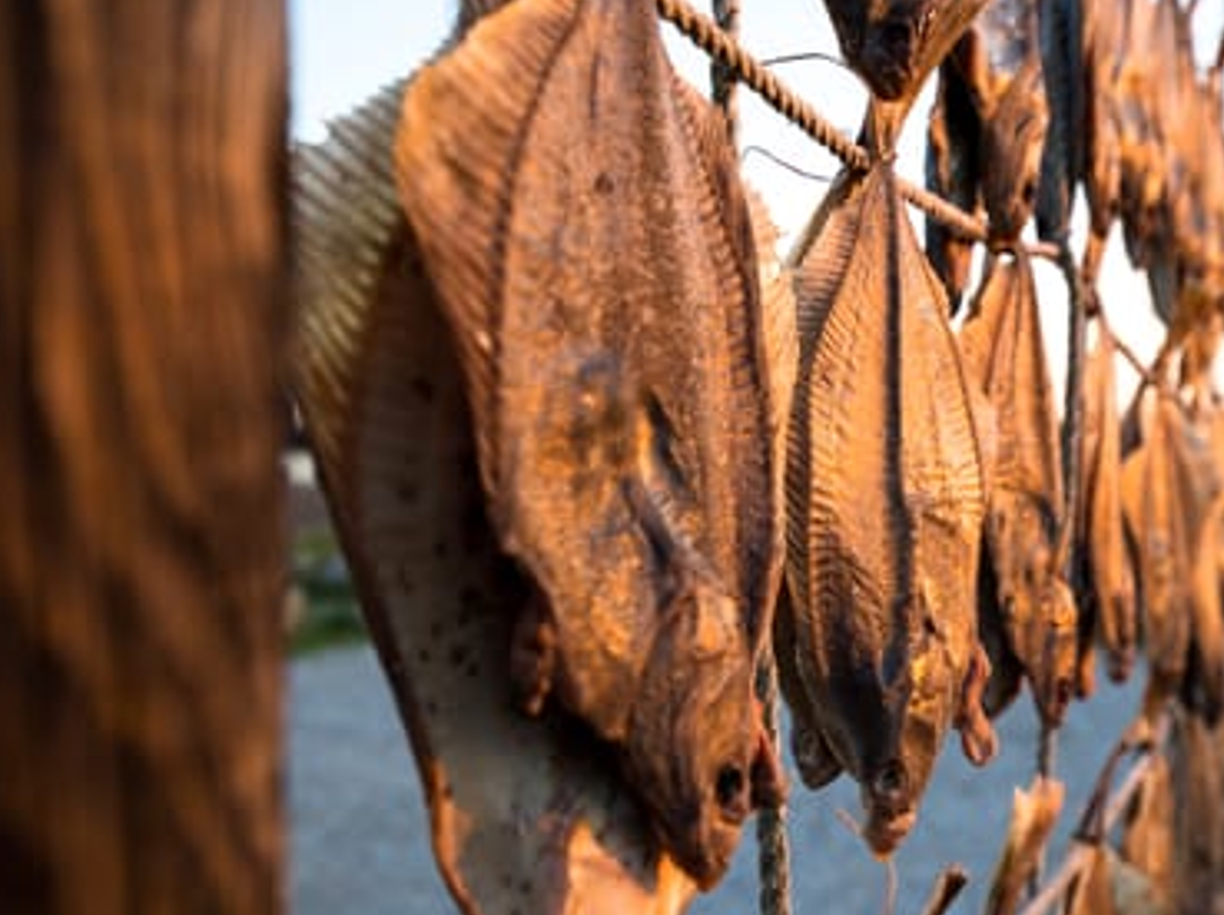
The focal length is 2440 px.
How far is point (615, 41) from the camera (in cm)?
75.8
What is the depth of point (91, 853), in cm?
51.5
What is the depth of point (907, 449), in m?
0.987
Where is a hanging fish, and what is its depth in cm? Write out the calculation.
Location: (877, 515)
Opposite edges: (870, 170), (890, 847)
Size in the image = √((890 − 870)² + (847 − 170)²) = 677 px
True size ≈ 27.0 cm
Depth = focal length × true size / size in the image = 2440 × 27.0 / 677 = 97.3 cm
